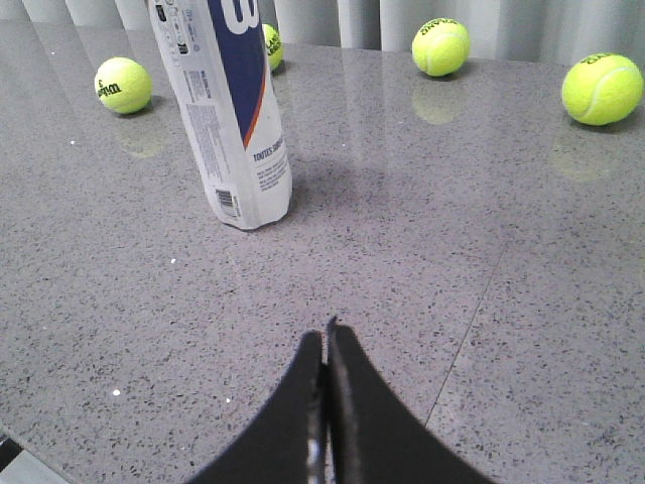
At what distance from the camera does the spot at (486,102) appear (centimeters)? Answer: 55.2 cm
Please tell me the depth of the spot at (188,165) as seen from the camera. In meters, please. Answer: 0.520 m
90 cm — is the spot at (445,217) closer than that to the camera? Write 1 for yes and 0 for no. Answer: 1
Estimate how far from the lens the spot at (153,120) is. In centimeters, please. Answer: 61.8 cm
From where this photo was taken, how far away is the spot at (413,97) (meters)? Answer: 0.586 m
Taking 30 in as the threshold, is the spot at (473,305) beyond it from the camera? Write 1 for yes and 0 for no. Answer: 0
